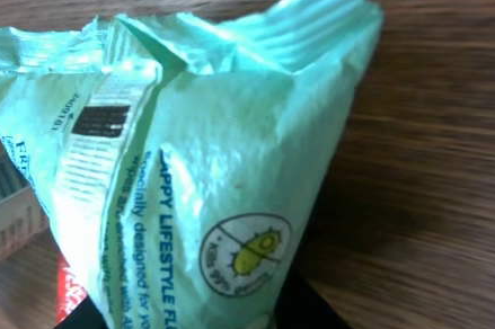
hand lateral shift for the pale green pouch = left 6mm
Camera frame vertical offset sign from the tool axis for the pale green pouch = up
